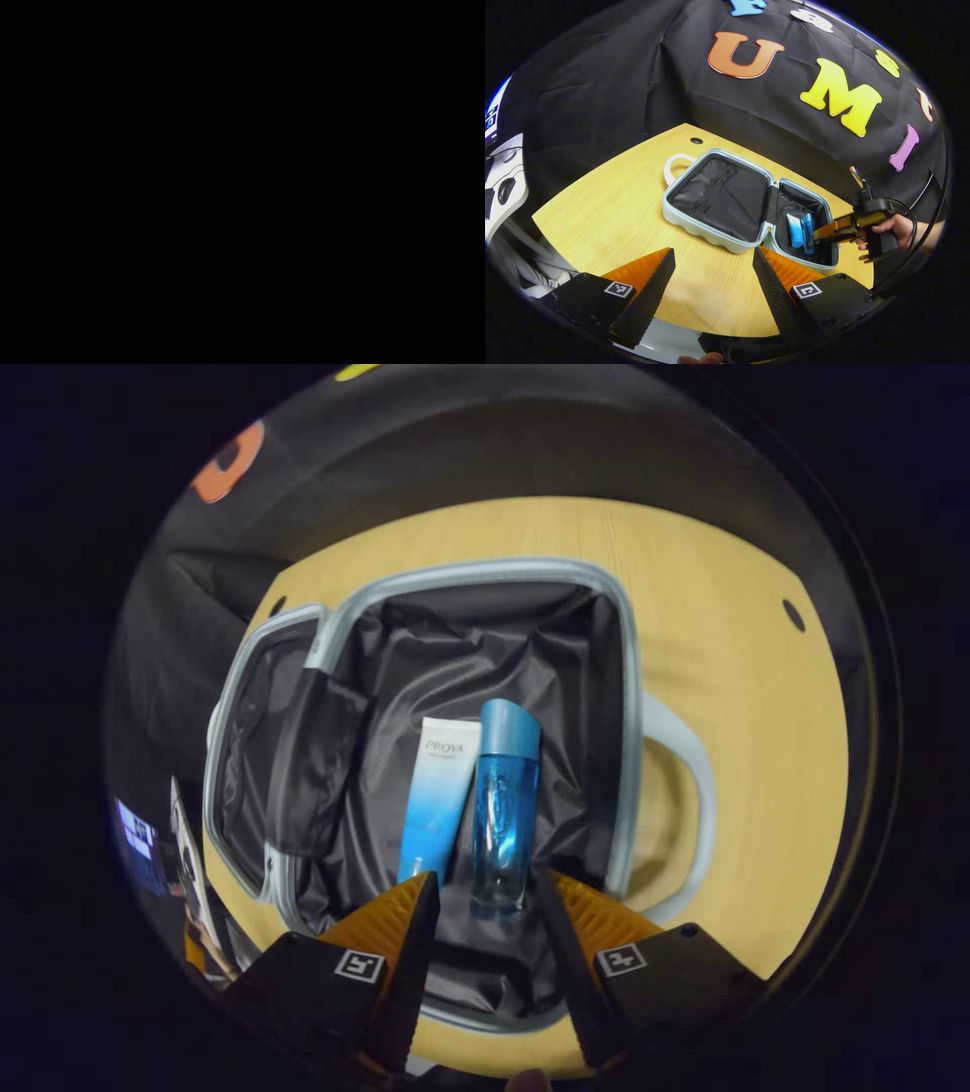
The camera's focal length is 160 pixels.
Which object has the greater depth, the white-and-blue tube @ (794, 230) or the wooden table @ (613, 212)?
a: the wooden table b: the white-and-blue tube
b
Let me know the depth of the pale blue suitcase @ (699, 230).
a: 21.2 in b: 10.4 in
b
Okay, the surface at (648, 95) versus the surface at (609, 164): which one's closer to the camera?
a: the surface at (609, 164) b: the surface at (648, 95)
a
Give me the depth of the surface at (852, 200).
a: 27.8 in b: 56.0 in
a
